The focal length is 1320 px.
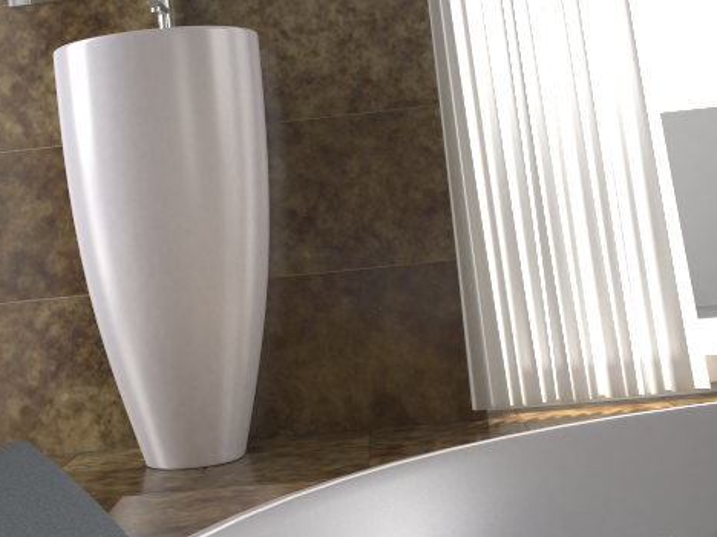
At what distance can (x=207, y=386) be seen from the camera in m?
2.78

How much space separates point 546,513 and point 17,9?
2.03 metres

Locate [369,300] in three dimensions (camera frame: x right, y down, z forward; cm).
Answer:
(2, 7, 313)

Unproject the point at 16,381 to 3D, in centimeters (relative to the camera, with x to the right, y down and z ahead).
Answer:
(-80, 27, 315)

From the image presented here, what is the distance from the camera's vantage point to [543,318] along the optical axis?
308 cm

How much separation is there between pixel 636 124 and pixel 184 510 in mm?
1639

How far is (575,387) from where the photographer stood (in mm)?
3082

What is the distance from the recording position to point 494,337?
10.1 feet

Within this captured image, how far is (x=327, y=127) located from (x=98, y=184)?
629 millimetres

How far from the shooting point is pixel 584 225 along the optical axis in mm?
3079

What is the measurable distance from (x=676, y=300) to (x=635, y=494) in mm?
1466

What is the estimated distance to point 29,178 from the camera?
3127 millimetres

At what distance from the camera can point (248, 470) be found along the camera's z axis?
9.05 ft

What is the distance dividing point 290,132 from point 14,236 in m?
0.70

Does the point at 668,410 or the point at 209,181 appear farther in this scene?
the point at 209,181

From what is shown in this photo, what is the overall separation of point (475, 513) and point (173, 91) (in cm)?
138

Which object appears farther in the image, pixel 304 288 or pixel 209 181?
pixel 304 288

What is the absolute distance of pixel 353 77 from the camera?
10.2 feet

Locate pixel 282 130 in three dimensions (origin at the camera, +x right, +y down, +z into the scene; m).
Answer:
(-0.18, -0.32, 3.12)

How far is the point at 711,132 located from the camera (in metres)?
5.67

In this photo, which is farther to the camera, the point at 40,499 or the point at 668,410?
the point at 668,410

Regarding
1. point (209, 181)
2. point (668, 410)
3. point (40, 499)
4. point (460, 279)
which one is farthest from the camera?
point (460, 279)

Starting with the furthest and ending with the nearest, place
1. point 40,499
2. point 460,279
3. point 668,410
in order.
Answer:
point 460,279
point 668,410
point 40,499
